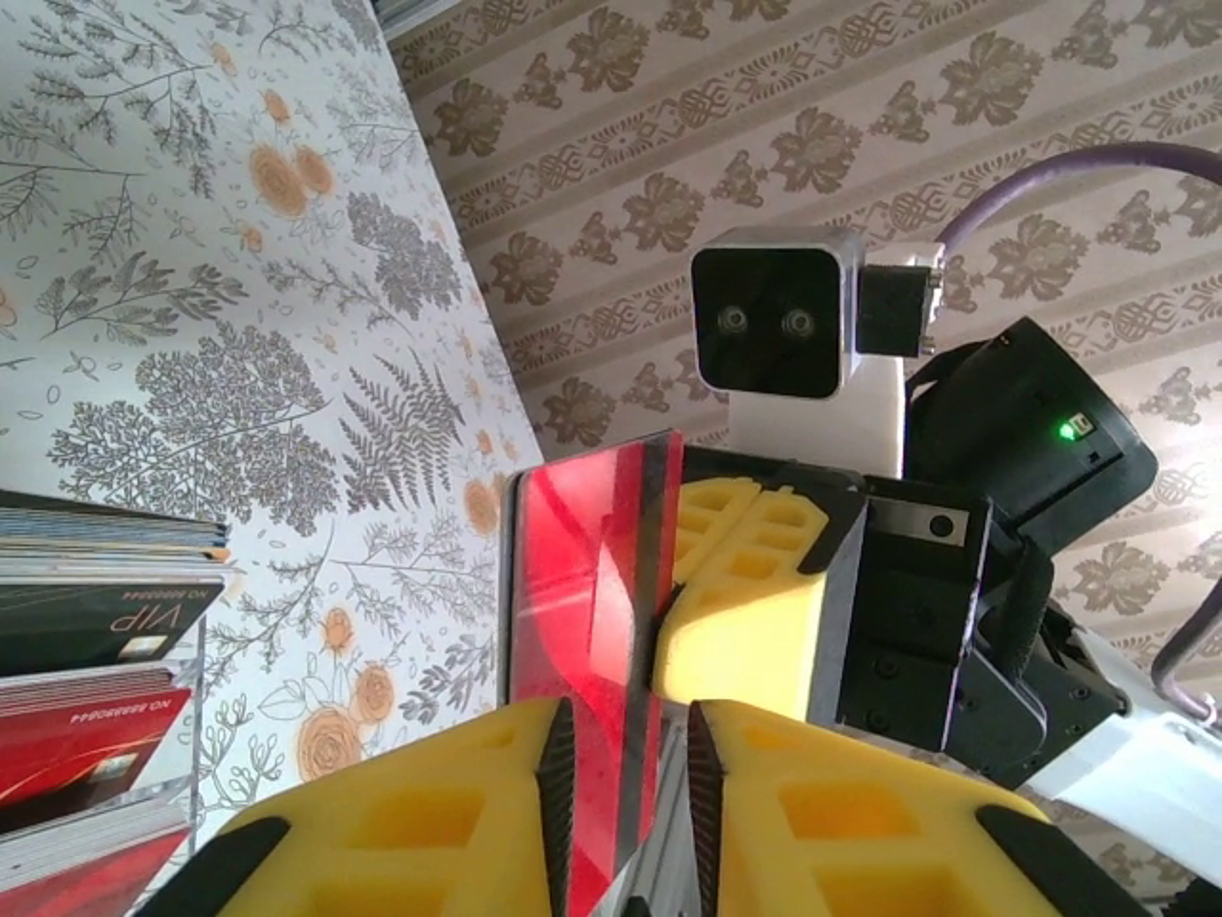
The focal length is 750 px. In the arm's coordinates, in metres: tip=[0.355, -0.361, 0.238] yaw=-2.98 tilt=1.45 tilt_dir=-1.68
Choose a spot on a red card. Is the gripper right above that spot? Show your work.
Red card: pixel (583, 575)
Where the gripper would land: left of the image
Gap right in the image ~ -0.003 m
Gap up in the image ~ 0.025 m
Image right, in the arm's axes = (cos(yaw), sin(yaw)) = (cos(-2.98), sin(-2.98)) = (-0.987, -0.161)
Image up, in the arm's axes = (-sin(yaw), cos(yaw)) = (0.161, -0.987)
Move = gap right * image right + gap up * image up = -0.003 * (-0.987, -0.161) + 0.025 * (0.161, -0.987) = (0.007, -0.024) m
New position = tip + move = (0.355, -0.361) + (0.007, -0.024) = (0.362, -0.385) m
Length of the move = sqrt(0.007**2 + (-0.024)**2) = 0.025 m
Lined up (within 0.02 m)? 0.025 >= 0.02, so no
